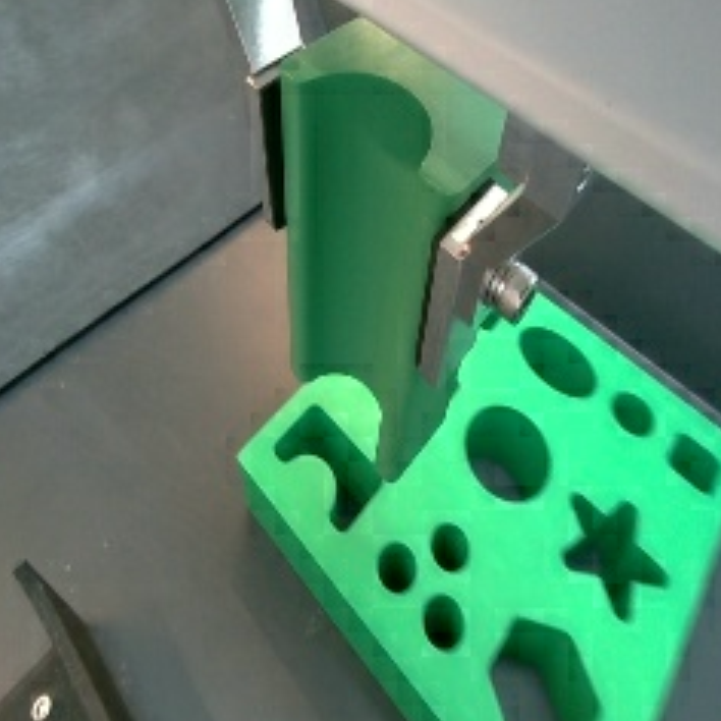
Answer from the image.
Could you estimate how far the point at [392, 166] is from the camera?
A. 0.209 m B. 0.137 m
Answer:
B
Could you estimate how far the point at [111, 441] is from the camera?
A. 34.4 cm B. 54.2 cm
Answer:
A
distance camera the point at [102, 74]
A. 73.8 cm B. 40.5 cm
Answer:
B
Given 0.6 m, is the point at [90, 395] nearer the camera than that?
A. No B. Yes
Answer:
B
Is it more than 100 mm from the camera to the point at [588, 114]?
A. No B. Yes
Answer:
A
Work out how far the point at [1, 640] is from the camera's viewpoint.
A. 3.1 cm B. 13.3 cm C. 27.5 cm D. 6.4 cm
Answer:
C
